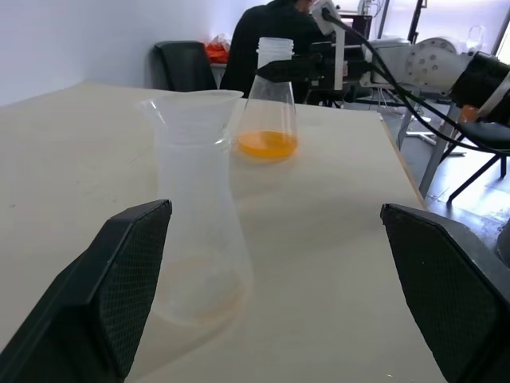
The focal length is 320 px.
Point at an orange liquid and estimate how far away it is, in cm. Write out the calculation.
Location: (264, 144)
Endpoints: (238, 144), (296, 144)
Span in pixels = 296 - 238 = 58 px
True span: about 8.1 cm
Distance from the camera = focal length * true span / span in pixels = 320 * 8.1 / 58 = 44.7 cm
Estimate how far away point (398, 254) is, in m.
0.091
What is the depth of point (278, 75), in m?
0.368
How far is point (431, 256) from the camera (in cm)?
7.4
